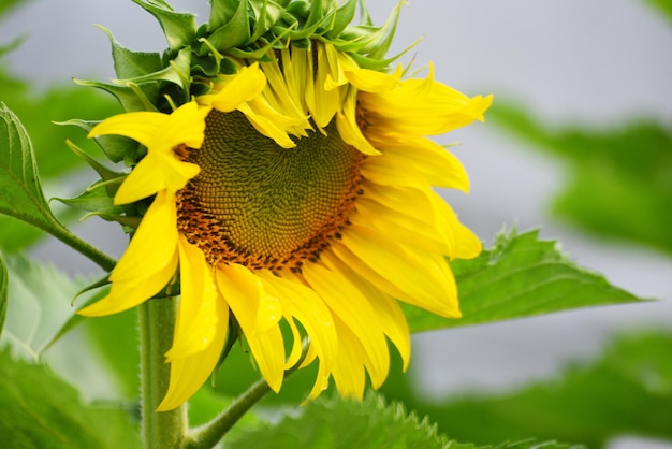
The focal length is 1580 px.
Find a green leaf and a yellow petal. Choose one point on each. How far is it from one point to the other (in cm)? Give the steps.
Green leaf: at (520, 285), depth ≈ 90.4 cm
Yellow petal: at (249, 318), depth ≈ 77.3 cm
Gap across the image ≈ 14.8 cm
Depth gap = 90.4 - 77.3 = 13.1 cm
Straight-line distance = √(gap across the image² + depth gap²) = √(14.8² + 13.1²) = 19.8 cm
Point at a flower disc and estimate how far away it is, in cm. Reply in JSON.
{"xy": [267, 193], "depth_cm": 86.2}
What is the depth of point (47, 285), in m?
1.001
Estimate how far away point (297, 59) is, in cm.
81.5
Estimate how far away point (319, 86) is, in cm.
82.0
